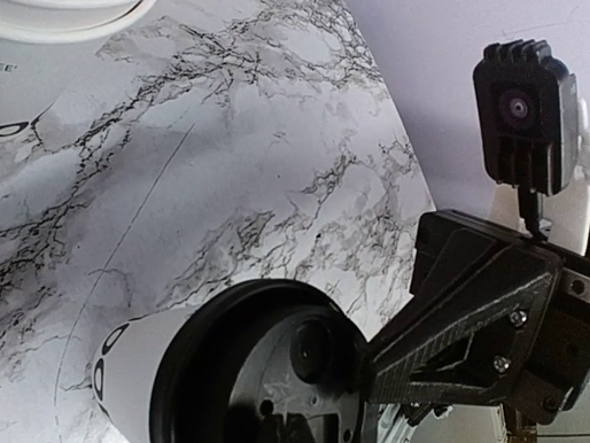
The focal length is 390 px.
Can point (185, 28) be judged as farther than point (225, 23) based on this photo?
No

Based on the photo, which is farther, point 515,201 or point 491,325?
point 515,201

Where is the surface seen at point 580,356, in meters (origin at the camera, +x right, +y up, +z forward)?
(0.116, -0.054, 0.122)

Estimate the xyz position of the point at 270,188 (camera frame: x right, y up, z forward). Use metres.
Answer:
(-0.018, 0.024, 0.288)

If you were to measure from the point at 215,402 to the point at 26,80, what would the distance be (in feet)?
0.37

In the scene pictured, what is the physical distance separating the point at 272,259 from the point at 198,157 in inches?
3.50

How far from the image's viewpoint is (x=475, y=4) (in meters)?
0.43

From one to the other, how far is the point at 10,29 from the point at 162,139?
0.514ft

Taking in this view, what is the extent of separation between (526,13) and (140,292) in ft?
1.77

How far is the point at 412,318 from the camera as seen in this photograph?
0.12 metres

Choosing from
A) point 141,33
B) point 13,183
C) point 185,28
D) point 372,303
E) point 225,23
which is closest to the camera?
point 13,183

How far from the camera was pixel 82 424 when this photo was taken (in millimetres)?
155

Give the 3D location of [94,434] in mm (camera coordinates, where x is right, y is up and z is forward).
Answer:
(-101, -108, 158)

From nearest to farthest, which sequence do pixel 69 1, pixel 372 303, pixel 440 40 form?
1. pixel 69 1
2. pixel 372 303
3. pixel 440 40

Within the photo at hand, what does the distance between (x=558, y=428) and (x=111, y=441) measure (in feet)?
11.70

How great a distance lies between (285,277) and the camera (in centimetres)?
28.1

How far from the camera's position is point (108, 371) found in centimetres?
14.5

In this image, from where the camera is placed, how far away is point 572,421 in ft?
7.53

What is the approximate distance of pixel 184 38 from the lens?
251mm

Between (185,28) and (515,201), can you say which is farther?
(185,28)

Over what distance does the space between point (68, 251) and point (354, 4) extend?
528mm

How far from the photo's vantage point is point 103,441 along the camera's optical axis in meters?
0.16

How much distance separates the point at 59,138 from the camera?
0.18 meters
